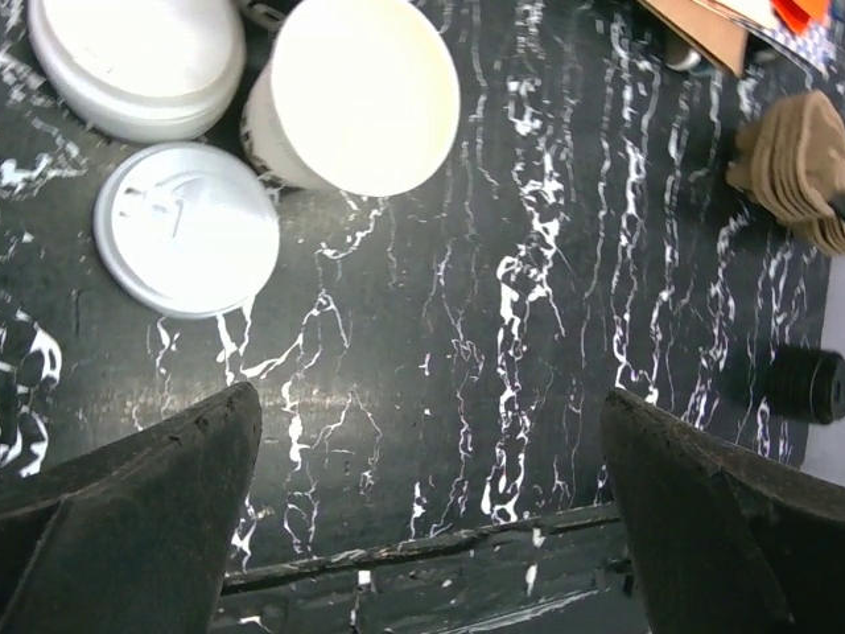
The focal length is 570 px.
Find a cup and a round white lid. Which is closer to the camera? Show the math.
Cup: pixel (350, 93), depth ~ 24.0 cm
Round white lid: pixel (188, 227), depth ~ 29.1 cm
Compare the depths: 24.0 < 29.1
Closer to the camera: cup
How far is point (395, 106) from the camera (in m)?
0.251
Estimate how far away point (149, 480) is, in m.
0.091
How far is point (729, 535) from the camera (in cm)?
8.2
